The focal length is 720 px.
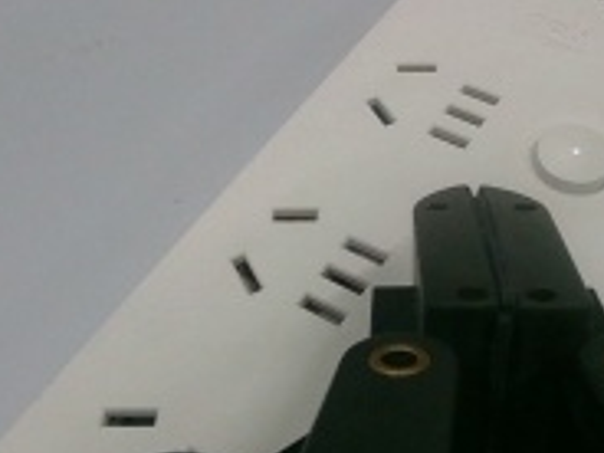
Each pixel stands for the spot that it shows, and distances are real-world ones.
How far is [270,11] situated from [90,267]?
3.66 inches

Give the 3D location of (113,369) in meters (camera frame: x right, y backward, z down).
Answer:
(-0.028, -0.114, 0.022)

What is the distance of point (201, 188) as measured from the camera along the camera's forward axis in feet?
0.576

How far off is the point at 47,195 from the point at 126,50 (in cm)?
5.1

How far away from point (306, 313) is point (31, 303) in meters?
0.074

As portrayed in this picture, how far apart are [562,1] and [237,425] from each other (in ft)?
0.370

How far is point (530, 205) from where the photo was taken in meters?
0.103

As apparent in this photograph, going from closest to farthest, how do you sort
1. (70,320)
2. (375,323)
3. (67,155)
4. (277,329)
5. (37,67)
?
(375,323), (277,329), (70,320), (67,155), (37,67)

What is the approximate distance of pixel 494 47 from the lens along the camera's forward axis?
0.146 meters

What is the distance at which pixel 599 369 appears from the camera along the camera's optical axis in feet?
0.227

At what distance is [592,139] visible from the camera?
0.411ft

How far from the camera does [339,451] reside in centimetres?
6.2

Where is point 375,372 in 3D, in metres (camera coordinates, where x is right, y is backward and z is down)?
(0.008, -0.073, 0.015)

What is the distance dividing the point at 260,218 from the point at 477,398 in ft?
0.194

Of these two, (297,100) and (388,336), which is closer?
(388,336)

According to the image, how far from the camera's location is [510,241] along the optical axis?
9.1cm

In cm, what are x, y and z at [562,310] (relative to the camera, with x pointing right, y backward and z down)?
(2.9, -7.6, 0.9)

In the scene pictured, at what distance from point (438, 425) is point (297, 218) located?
69mm

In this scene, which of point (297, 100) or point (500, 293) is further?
point (297, 100)

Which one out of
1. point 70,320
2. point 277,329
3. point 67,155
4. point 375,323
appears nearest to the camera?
point 375,323

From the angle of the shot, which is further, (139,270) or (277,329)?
(139,270)

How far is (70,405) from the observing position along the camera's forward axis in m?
0.112

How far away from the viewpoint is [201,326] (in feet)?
0.382
